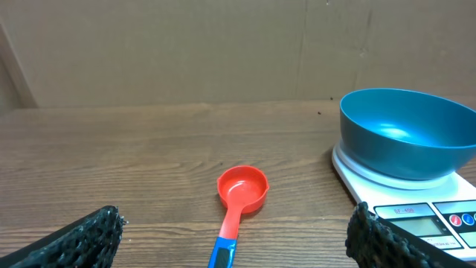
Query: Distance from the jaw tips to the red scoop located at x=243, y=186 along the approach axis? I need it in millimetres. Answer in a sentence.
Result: Ignoring sideways offset, the red scoop located at x=243, y=186 is ahead of the fingertips along the gripper's pointing direction by 191 millimetres.
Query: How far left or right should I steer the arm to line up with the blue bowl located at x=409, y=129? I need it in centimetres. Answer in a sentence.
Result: With respect to the gripper tips, the lateral displacement of the blue bowl located at x=409, y=129 is 26.8 centimetres to the right.
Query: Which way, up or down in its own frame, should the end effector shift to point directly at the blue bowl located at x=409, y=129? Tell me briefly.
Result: The gripper should go down.
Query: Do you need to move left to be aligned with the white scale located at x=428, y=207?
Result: No.
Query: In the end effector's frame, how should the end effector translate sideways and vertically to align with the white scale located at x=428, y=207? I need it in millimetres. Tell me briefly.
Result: It's 223 millimetres to the right and 127 millimetres down.
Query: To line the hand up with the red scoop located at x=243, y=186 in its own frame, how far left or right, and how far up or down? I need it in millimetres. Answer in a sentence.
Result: Move the gripper 7 millimetres to the right and 134 millimetres down.
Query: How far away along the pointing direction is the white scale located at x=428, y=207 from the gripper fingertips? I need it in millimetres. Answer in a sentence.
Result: The gripper's remaining advance to be level with the white scale located at x=428, y=207 is 144 millimetres.
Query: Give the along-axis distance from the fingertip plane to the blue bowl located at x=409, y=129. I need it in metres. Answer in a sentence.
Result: Along where the gripper points, the separation between its tips and the blue bowl located at x=409, y=129 is 0.272 metres.
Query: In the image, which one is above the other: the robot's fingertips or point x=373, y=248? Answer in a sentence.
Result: In the image, the robot's fingertips are above point x=373, y=248.
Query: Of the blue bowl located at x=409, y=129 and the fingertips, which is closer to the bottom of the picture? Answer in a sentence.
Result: The fingertips are nearer the bottom of the picture than the blue bowl located at x=409, y=129.
